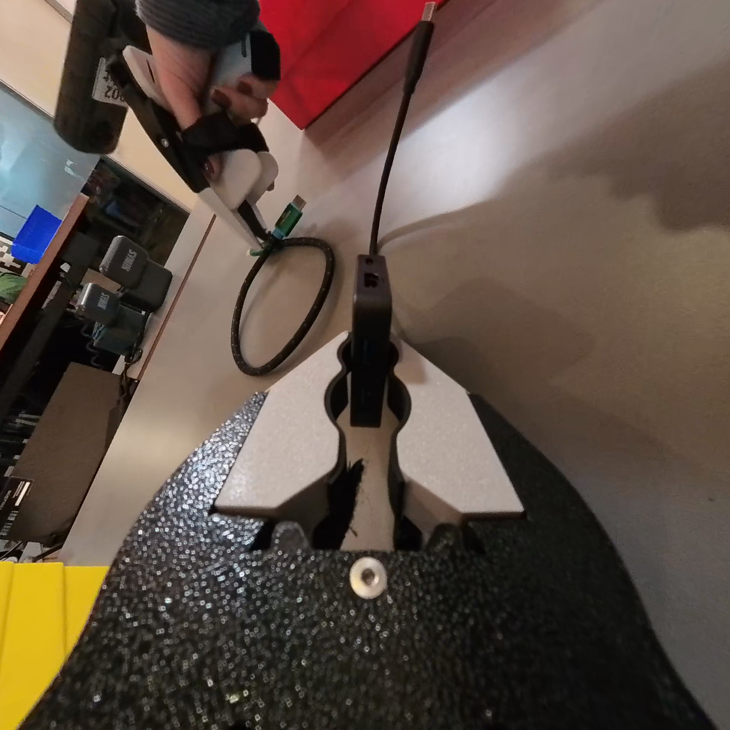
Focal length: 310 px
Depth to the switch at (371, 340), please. The switch at (371, 340) sits about 11 centimetres away.
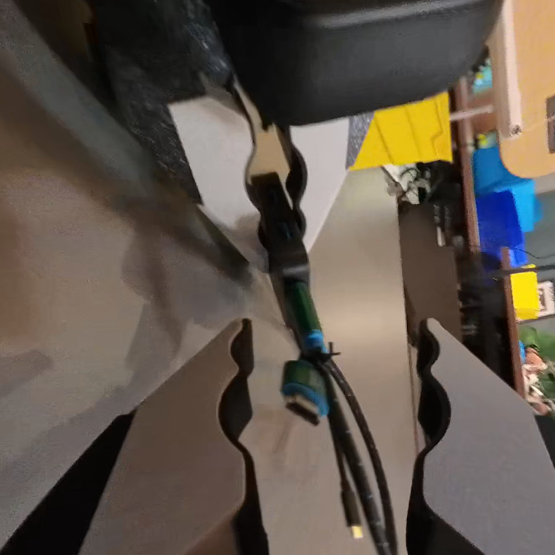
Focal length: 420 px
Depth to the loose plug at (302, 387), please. The loose plug at (302, 387) sits about 15 centimetres away.
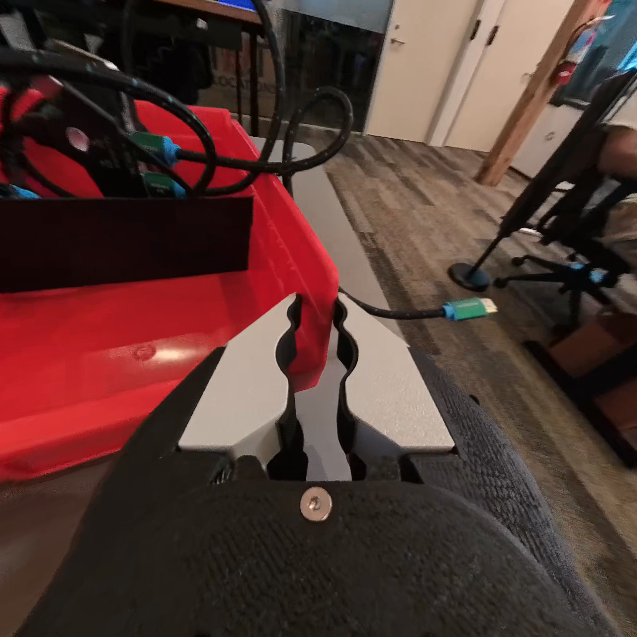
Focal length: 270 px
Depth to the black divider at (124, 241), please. The black divider at (124, 241) sits about 20 centimetres away.
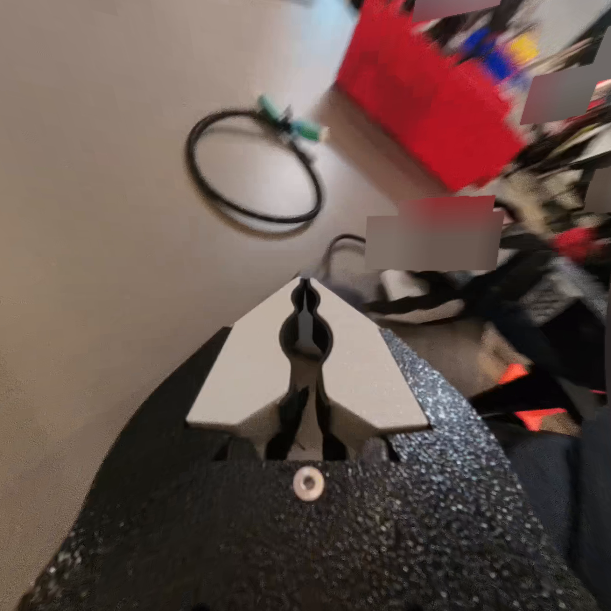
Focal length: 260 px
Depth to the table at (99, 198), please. The table at (99, 198) sits about 16 centimetres away.
